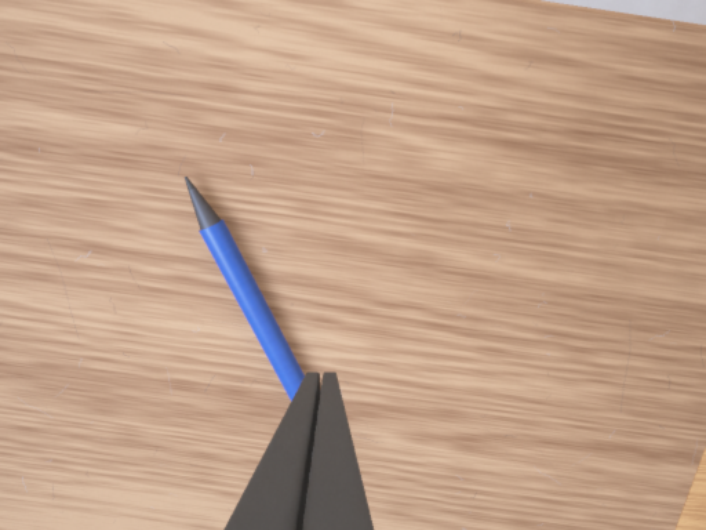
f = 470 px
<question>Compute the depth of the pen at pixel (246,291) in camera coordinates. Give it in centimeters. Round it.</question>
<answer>19 cm</answer>
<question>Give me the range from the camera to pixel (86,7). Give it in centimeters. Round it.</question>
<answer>17 cm</answer>
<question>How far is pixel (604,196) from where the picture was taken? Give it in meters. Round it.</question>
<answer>0.18 m</answer>
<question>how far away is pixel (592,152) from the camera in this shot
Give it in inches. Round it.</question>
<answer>7 in</answer>
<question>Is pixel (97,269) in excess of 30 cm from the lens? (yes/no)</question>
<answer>no</answer>
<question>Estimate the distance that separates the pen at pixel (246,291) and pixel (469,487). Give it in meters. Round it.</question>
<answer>0.15 m</answer>
